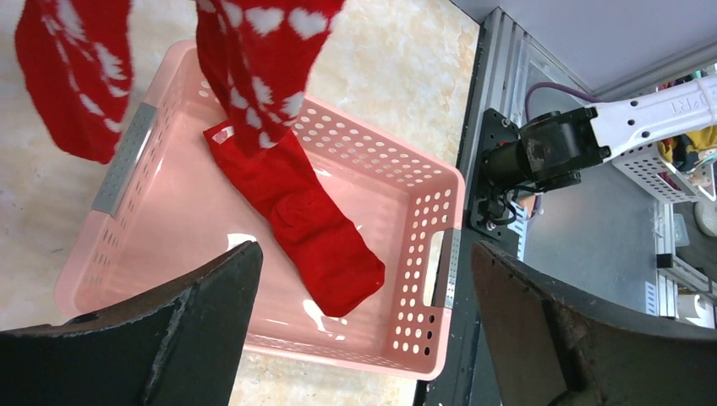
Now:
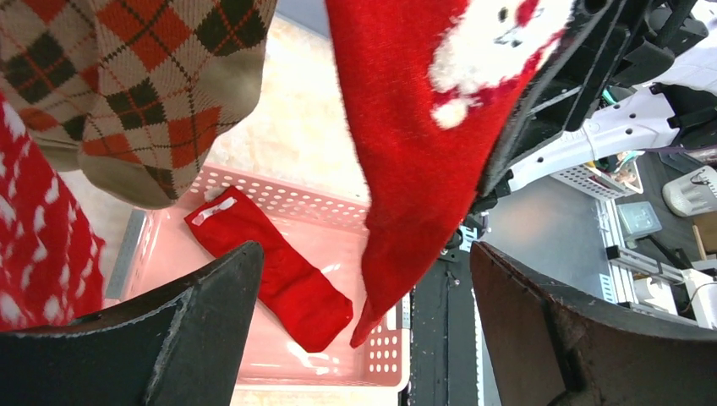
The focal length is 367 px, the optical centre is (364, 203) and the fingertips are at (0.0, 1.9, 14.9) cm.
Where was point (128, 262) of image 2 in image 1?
[128, 170]
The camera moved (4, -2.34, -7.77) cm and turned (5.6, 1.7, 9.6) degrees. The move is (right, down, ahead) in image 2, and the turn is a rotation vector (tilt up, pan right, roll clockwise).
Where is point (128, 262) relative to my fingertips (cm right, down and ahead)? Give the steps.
Match in image 1: (128, 170)
Lens distortion: small
Corrected for the turn = (128, 170) rotated by (-5.6, -1.7, -9.6) degrees = (113, 247)
Parallax in x = 113 - 128 = -15 px
Pixels from centre = 113 - 364 = -251 px
Depth = (focal length * move right - pixels from centre * move ahead) / parallax = (367 * 4 - (-251) * (-7.77)) / (-15) = (1468 - 1950.27) / (-15) = -482.27 / (-15) = 32.2 cm
Right of the camera: about -20.9 cm
Down from the camera: about 5.3 cm
From the fingertips = (right, down, depth) - fingertips = (-20.9, 5.3, 32.2) - (0.0, 1.9, 14.9) = (-20.9, 3.4, 17.3) cm
Between the fingers? no
